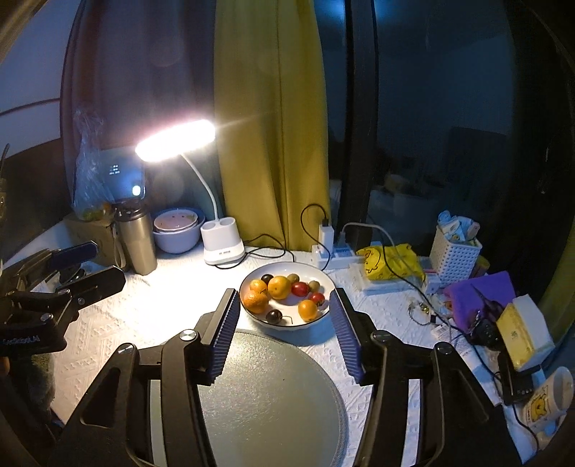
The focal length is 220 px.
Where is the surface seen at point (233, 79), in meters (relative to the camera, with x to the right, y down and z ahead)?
(-0.104, -0.310, 0.354)

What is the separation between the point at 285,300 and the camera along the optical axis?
0.405 m

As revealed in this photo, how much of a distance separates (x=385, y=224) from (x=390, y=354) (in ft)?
1.883

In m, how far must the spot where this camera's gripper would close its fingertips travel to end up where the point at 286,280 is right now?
0.271

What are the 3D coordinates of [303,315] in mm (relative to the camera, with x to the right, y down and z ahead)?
(31, 135, 351)

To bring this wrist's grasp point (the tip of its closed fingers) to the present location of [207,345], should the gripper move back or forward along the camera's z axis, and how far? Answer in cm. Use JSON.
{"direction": "back", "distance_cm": 5.6}

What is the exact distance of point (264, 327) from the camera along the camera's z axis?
353 mm

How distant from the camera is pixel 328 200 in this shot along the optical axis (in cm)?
48.1

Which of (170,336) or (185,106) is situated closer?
(170,336)

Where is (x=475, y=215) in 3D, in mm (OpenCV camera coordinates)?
(640, -66, 541)

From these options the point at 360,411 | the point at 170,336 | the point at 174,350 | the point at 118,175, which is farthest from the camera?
the point at 118,175

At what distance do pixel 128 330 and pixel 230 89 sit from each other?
50.5 cm

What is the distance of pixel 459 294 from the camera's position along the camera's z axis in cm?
33.0

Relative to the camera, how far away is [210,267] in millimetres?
497

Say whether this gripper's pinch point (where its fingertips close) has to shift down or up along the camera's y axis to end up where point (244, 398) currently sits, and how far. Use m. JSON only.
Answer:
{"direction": "down", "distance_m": 0.180}

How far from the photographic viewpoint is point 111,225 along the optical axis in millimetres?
383

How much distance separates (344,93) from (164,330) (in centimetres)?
62.8

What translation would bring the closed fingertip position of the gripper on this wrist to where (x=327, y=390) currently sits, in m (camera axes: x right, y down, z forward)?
(0.056, 0.174, 0.113)

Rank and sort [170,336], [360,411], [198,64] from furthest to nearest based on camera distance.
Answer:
[198,64] > [170,336] > [360,411]

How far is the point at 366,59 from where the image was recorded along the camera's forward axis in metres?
0.372

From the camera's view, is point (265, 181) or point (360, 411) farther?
point (265, 181)

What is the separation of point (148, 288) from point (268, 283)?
0.873ft

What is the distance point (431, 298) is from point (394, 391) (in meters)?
0.430

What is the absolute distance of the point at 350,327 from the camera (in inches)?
3.34

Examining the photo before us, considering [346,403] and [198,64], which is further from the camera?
[198,64]

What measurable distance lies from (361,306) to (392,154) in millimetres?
373

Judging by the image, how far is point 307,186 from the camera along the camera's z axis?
476mm
